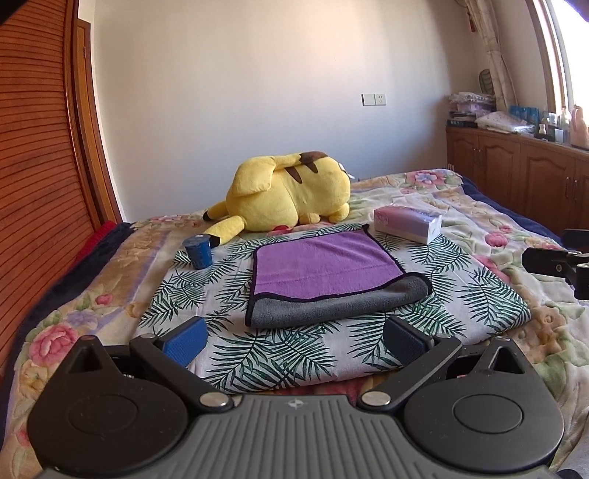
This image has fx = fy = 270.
> Does the small blue cup measure wider than 29 mm across? (yes/no)
yes
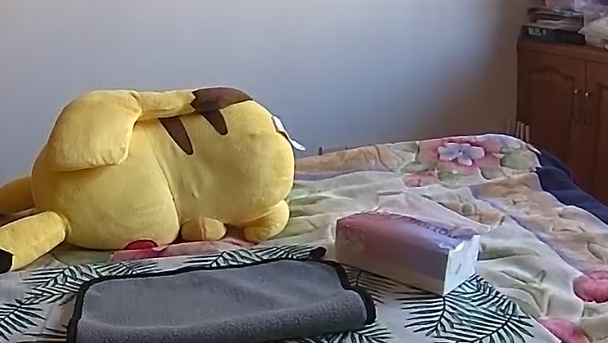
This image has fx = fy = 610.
> Does the tissue pack measure wider than 40 mm across? (yes/no)
yes
